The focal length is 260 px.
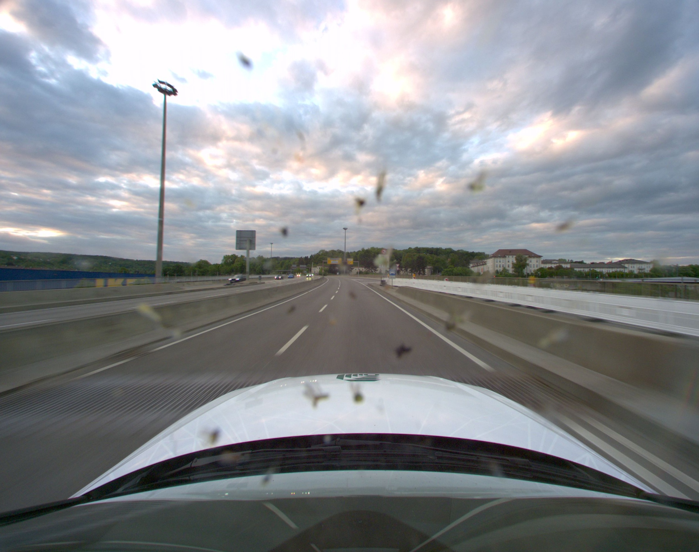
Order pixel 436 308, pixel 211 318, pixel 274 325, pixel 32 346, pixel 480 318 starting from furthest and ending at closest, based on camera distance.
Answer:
pixel 436 308 > pixel 211 318 > pixel 274 325 > pixel 480 318 > pixel 32 346

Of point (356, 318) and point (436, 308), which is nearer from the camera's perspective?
point (356, 318)

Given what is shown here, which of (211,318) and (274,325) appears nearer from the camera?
(274,325)

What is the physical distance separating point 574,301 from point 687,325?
140 inches

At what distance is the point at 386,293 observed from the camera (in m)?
21.2

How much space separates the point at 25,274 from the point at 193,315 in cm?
6448

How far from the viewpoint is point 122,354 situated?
215 inches

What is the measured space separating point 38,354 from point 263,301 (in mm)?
10418

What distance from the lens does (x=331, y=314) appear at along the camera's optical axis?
10.5 metres

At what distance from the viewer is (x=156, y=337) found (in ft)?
21.7

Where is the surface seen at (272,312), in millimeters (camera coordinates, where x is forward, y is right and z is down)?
(11584, -3626, 1657)

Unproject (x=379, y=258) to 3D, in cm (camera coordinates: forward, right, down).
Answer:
(3058, 291, -187)

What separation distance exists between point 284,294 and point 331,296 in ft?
12.8

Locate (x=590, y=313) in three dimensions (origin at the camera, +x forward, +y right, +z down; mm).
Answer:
(10159, 9176, 1487)

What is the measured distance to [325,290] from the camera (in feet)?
87.6

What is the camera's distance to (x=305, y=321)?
8894 millimetres

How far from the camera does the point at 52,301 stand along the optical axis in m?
13.0

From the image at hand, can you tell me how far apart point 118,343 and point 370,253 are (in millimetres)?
26133

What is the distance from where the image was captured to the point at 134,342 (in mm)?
5985

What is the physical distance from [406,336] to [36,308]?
16.5 metres

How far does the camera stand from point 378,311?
11119 millimetres

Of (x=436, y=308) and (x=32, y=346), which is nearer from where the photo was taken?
(x=32, y=346)

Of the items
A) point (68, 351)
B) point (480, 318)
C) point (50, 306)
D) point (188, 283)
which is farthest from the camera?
point (188, 283)
